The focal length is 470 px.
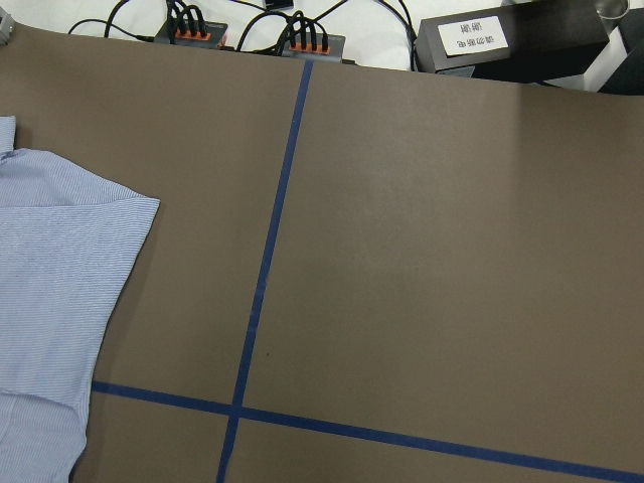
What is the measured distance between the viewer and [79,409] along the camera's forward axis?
0.443 m

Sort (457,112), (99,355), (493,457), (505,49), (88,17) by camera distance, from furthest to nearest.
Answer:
(88,17), (505,49), (457,112), (99,355), (493,457)

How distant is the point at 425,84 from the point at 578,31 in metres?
0.231

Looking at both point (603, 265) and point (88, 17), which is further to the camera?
point (88, 17)

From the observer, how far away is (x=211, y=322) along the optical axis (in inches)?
18.54

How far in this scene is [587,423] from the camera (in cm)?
43.3

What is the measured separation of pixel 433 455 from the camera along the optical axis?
42.9 centimetres

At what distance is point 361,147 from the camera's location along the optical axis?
0.520m

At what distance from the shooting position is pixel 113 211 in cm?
50.7

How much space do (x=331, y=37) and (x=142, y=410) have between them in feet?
1.727

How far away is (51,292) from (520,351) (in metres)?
0.478

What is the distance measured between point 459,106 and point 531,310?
0.238 meters

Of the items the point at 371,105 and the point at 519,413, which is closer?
the point at 519,413

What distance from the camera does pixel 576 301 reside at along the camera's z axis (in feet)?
1.524

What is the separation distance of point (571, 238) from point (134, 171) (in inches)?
18.78

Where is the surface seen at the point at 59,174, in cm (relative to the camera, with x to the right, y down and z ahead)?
(-29.4, -7.3, 51.9)

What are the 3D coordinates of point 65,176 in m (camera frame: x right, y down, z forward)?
(-0.288, -0.071, 0.520)

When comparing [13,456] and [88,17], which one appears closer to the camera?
[13,456]

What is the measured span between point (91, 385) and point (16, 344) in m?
0.090

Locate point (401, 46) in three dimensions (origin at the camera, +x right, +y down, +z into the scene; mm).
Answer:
(114, -280, 673)

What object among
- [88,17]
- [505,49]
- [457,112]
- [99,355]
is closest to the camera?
[99,355]

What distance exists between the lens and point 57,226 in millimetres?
505

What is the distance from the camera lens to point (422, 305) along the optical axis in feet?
1.538
